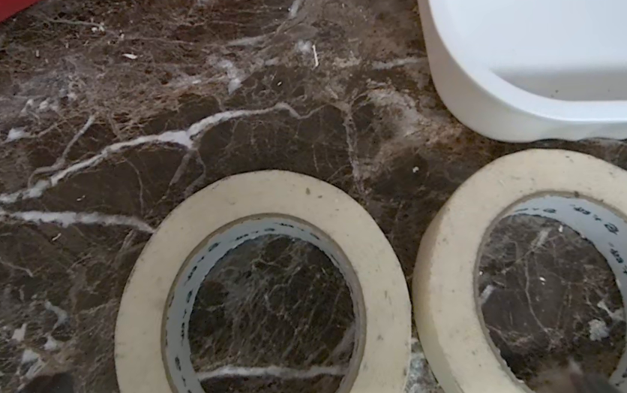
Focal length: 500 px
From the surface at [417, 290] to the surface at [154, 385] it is 0.111 m.
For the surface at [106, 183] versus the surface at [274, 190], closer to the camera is the surface at [274, 190].
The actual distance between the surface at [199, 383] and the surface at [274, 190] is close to 0.087 m.
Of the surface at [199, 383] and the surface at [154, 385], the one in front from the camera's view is the surface at [154, 385].
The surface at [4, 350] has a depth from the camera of 0.243 m.
